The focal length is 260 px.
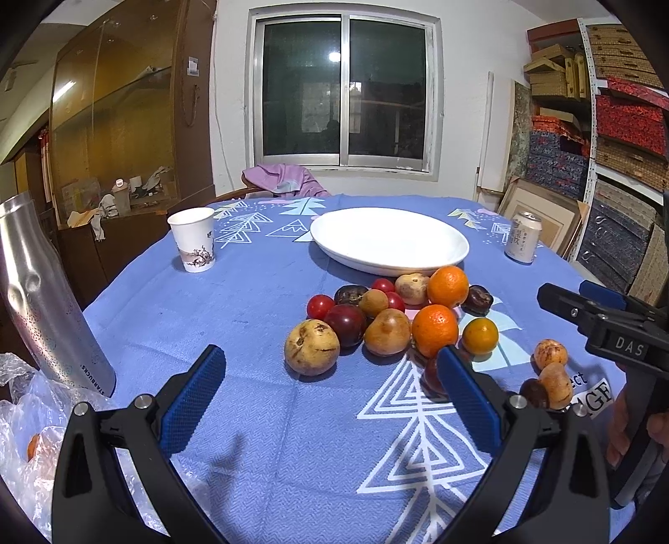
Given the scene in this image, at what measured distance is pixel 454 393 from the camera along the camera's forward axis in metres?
0.09

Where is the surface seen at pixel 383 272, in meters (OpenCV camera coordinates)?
(0.066, -0.004, 0.311)

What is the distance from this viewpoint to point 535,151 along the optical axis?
1.14 m

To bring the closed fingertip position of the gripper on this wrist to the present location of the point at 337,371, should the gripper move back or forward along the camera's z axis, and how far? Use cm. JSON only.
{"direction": "forward", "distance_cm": 8.0}

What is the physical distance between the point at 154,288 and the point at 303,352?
25.9 cm

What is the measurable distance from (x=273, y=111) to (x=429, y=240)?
1.45 m

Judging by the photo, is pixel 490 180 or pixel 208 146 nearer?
pixel 208 146

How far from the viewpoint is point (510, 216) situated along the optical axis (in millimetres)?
1299

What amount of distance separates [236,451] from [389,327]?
0.504 ft

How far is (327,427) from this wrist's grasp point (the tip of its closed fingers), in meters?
0.08

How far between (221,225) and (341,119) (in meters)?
1.22

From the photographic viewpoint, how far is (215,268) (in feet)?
1.20

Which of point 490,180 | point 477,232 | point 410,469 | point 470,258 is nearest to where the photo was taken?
point 410,469

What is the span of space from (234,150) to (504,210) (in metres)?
1.75

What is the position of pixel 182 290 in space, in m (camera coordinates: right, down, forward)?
(-0.201, 0.020, 0.308)

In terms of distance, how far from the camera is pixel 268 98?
132.0 cm

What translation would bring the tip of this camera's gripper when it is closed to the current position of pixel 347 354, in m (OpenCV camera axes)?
(0.016, 0.037, 0.097)

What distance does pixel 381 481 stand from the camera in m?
0.12

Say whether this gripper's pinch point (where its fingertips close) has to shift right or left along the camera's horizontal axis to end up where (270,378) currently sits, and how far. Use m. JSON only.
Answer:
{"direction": "left", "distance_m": 0.050}

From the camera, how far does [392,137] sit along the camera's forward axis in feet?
4.71

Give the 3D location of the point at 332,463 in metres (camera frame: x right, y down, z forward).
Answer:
(0.002, 0.124, 0.137)

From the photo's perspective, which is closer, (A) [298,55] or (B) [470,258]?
(B) [470,258]

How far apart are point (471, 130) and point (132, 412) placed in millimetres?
1795

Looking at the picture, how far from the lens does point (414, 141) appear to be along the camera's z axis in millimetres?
1440

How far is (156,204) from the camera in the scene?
1024 mm

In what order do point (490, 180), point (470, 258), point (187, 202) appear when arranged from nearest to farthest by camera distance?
point (470, 258) → point (187, 202) → point (490, 180)

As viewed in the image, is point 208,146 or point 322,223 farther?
point 208,146
